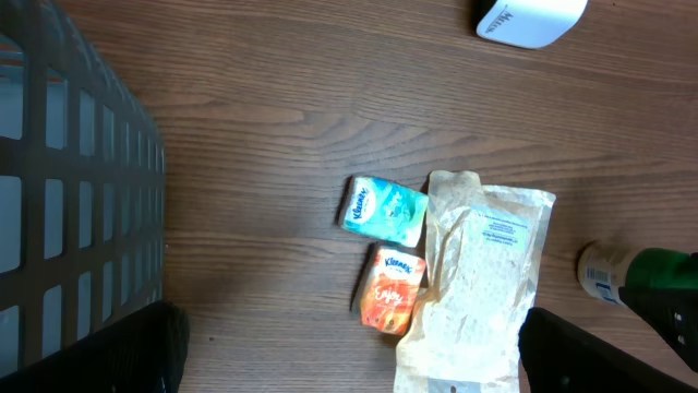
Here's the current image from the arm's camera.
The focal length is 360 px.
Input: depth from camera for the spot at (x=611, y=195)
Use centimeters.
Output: approx. 41.5 centimeters
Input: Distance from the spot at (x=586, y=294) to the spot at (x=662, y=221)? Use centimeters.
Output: approx. 13.9 centimeters
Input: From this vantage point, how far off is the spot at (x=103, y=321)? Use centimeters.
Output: approx. 16.0 centimeters
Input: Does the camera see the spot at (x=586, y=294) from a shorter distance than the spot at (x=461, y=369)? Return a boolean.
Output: false
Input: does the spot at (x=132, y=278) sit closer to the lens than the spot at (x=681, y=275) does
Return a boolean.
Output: true
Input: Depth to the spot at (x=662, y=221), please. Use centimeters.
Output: approx. 43.1 centimeters
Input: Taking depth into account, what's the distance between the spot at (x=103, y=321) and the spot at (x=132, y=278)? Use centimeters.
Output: approx. 5.0 centimeters
